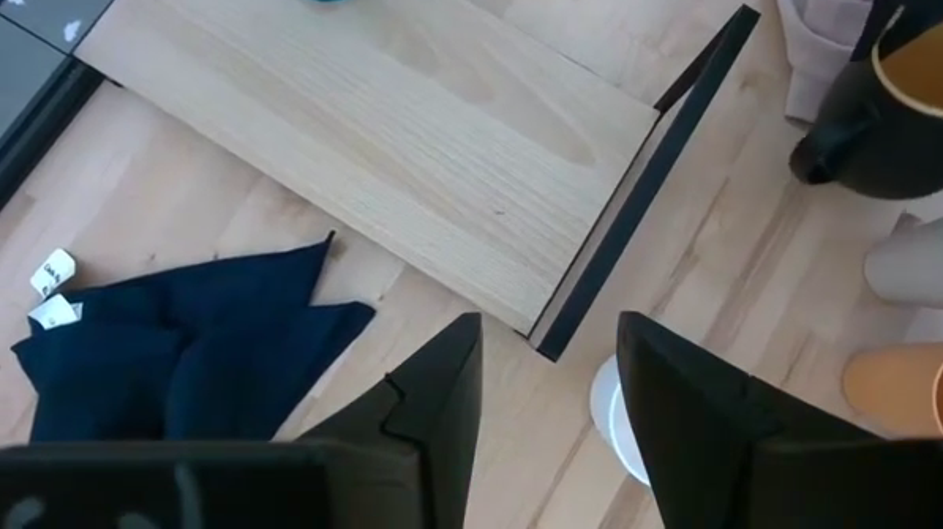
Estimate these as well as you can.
the dark navy cloth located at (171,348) side relative to gripper (left/right) = left
wrist-cam vertical offset from the gripper's centerline to the dark navy cloth (metres; count down as positive) = +0.139
axial distance tip to the dark navy cloth (metres) = 0.227
